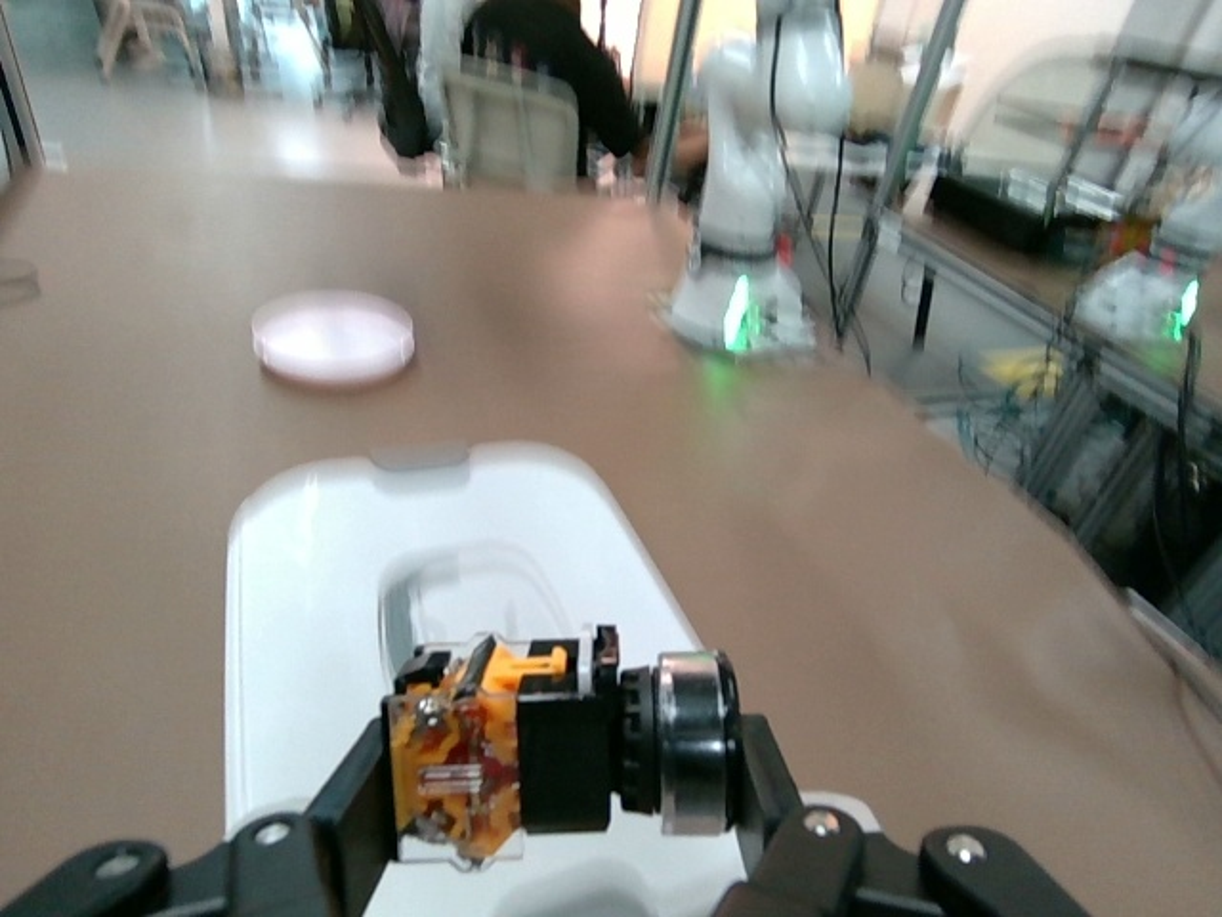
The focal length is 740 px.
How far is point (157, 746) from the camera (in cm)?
48.0
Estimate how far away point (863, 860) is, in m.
0.11
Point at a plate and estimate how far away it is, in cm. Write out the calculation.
Location: (337, 339)
Edges: (254, 339), (413, 339)
Size in the image = 413 − 254 = 159 px
Real size ≈ 18.3 cm
Depth = focal length × real size ÷ size in the image = 740 × 18.3 ÷ 159 = 85.2 cm
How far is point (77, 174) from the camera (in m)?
1.28
